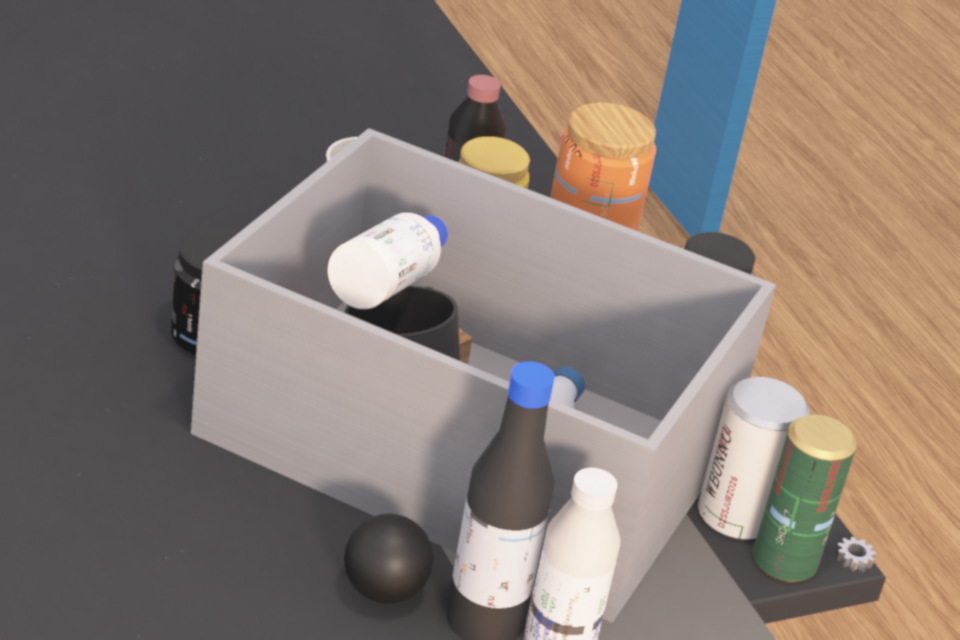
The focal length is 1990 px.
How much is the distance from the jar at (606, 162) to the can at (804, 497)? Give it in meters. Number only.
0.43
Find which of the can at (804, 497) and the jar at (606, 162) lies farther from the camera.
jar
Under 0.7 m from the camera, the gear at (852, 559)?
No.
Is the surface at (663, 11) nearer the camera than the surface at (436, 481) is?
No.
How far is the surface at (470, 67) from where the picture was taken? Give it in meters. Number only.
2.20
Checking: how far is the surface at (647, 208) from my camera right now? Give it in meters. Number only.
3.32
